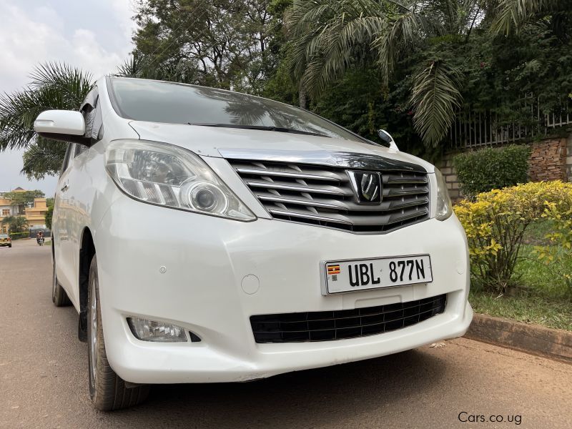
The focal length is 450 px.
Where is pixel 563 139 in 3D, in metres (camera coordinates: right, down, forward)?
(4.75, -1.29, 7.77)

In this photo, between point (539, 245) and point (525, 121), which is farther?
point (525, 121)

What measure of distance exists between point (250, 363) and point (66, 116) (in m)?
1.65

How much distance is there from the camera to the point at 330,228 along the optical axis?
179cm

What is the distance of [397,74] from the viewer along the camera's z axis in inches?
397

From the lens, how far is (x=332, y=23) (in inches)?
363

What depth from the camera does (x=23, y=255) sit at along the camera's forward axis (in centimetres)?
1230

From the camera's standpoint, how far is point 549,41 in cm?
785

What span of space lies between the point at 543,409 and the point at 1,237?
160 feet

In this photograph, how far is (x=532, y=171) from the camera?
26.8ft

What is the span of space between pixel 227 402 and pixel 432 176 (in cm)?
151

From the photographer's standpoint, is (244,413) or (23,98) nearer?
(244,413)

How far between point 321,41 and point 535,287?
23.3ft

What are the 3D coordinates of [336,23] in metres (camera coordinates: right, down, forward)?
(1.00, -3.79, 9.04)

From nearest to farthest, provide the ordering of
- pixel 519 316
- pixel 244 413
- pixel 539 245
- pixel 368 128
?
pixel 244 413 → pixel 519 316 → pixel 539 245 → pixel 368 128

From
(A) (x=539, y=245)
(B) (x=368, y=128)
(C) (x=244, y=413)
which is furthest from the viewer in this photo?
(B) (x=368, y=128)

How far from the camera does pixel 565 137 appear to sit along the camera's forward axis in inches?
305

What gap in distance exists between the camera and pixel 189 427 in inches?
74.6

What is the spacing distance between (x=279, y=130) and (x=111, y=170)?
3.34 ft

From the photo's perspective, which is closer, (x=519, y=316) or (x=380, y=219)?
(x=380, y=219)

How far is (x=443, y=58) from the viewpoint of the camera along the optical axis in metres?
8.77

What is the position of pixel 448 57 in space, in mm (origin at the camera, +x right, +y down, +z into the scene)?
(3155, -3044, 8820)

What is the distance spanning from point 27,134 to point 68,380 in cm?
1116
